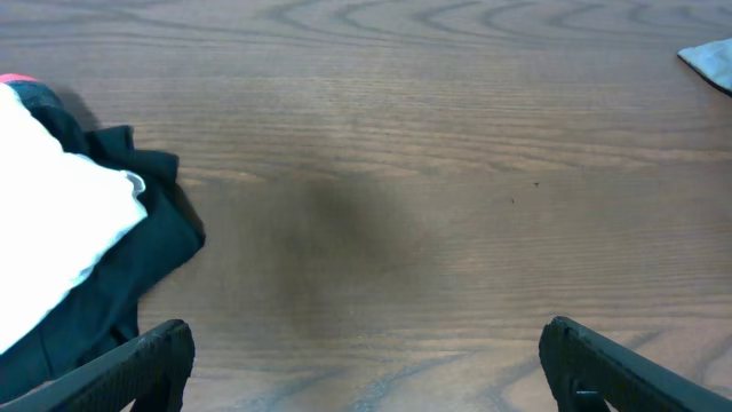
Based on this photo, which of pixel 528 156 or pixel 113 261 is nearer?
pixel 113 261

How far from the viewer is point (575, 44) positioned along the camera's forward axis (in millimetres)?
514

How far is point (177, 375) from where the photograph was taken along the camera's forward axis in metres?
0.089

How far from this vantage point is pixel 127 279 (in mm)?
274

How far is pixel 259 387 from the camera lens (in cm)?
29.7

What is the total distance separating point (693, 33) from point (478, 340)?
583 millimetres

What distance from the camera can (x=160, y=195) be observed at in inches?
12.01

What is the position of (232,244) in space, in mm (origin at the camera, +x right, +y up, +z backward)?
(-126, -35, -346)

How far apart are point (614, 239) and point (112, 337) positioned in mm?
470

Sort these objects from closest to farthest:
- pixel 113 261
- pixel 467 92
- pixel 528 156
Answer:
pixel 113 261, pixel 528 156, pixel 467 92

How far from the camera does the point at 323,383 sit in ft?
0.992

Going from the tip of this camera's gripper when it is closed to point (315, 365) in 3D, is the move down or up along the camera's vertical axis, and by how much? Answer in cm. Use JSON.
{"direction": "down", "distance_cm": 9.8}

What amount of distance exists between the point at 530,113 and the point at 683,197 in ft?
0.637

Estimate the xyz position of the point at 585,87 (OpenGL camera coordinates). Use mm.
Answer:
(281, 155, -478)

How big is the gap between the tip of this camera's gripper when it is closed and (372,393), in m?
0.239

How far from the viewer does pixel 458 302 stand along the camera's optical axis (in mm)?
342

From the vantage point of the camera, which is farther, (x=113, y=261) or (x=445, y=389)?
(x=445, y=389)

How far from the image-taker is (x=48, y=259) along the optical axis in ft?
0.799

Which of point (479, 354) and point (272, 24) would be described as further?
point (272, 24)

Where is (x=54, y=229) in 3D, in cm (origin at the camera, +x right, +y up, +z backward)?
(-21.3, -1.5, -24.9)

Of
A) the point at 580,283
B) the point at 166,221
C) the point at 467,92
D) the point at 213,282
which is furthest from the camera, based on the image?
the point at 467,92

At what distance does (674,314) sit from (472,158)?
0.246 metres

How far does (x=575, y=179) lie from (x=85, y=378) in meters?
0.454

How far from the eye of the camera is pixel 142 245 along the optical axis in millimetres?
285

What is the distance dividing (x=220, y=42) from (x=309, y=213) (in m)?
0.258

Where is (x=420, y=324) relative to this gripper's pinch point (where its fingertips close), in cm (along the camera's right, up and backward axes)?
(4.7, -7.1, -23.5)

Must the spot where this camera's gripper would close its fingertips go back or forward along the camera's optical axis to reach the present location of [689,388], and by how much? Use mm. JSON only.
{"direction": "back", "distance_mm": 36}
